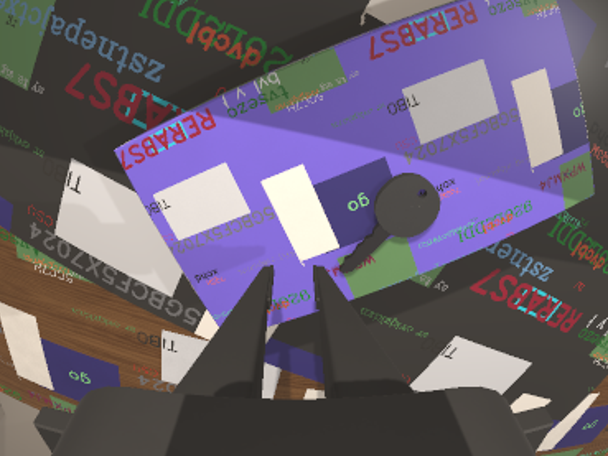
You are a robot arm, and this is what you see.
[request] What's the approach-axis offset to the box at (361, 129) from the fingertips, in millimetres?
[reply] It's 23 millimetres.
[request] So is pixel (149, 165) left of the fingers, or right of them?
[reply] Left, that's it.
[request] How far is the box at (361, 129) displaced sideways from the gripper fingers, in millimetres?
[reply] For the box at (361, 129): 26 millimetres to the right.
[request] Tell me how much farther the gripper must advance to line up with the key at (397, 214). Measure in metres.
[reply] 0.019 metres along the approach axis.
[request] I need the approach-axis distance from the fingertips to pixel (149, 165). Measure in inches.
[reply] 1.0 inches more.
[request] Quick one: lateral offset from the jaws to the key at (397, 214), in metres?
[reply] Should be 0.042 metres to the right.
